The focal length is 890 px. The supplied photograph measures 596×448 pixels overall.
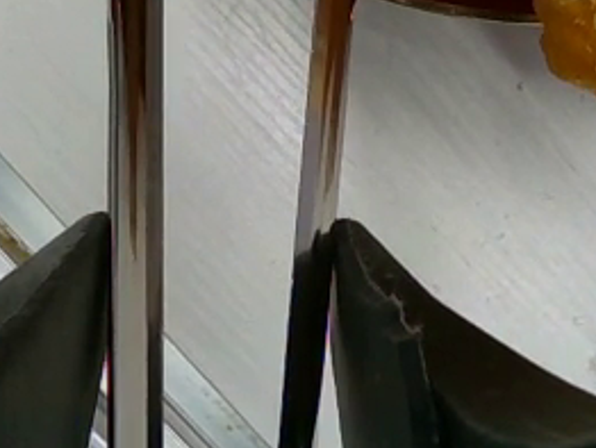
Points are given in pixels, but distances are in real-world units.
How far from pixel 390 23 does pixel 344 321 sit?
0.136 metres

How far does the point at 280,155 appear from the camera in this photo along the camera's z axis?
0.858 feet

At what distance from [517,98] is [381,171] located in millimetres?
43

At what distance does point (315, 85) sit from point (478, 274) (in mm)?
73

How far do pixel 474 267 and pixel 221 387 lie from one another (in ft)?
0.300

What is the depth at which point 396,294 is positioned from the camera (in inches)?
4.26

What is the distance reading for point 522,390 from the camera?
0.082m

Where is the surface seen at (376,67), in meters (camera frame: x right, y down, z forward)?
(0.022, -0.044, 0.247)

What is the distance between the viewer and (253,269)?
0.906ft

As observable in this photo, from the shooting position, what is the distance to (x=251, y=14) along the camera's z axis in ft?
0.815

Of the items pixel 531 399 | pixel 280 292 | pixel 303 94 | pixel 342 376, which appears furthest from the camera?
pixel 280 292

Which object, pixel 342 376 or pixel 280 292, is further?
pixel 280 292

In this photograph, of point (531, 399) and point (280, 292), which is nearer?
point (531, 399)

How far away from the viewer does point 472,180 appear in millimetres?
253

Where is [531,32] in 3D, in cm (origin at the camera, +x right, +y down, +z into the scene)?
(6.2, -5.1, 23.6)

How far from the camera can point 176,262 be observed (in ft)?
0.920

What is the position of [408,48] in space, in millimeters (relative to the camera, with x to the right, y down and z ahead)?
(30, -48, 243)

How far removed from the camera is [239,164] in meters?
0.265

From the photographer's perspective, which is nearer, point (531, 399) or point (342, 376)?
point (531, 399)

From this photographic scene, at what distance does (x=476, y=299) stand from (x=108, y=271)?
15.2 cm

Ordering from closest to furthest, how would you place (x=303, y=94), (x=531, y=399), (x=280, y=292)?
(x=531, y=399) → (x=303, y=94) → (x=280, y=292)

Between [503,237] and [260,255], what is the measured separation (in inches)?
2.84

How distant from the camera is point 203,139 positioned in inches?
10.41
